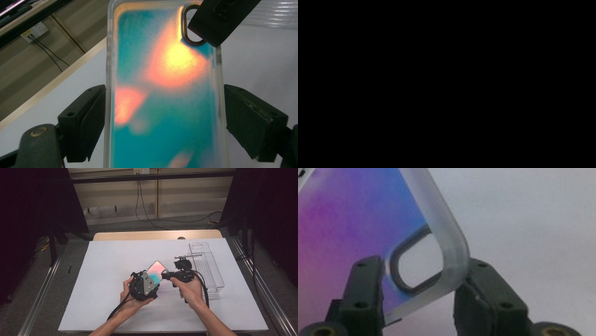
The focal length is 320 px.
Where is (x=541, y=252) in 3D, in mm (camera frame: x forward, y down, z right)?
(204, 0, 55)

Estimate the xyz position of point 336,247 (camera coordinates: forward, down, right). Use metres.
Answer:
(0.127, -0.002, -0.046)

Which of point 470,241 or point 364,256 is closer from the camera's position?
point 364,256

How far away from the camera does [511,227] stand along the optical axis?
21.5 cm

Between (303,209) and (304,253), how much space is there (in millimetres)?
21

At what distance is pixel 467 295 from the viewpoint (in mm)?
89

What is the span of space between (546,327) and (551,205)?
5.98 inches

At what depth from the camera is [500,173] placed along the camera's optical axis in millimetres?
234

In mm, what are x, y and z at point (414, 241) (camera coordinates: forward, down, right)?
(104, -3, -11)

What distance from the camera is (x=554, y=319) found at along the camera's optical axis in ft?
0.61

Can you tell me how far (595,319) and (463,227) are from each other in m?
0.10

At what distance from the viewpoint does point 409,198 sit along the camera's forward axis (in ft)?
0.33

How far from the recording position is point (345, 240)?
0.12 meters

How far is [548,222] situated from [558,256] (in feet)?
0.08

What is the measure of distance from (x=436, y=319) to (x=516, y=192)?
10.0cm

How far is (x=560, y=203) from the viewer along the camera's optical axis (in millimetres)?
213

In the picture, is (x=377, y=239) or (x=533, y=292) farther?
(x=533, y=292)

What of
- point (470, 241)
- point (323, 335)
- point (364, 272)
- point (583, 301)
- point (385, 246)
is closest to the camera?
point (323, 335)

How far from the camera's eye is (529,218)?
214 millimetres

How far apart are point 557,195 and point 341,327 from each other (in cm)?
18.2

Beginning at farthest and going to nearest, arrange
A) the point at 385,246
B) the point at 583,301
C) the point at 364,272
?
the point at 583,301, the point at 385,246, the point at 364,272

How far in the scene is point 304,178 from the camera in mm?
126

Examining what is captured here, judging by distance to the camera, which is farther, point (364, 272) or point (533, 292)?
point (533, 292)
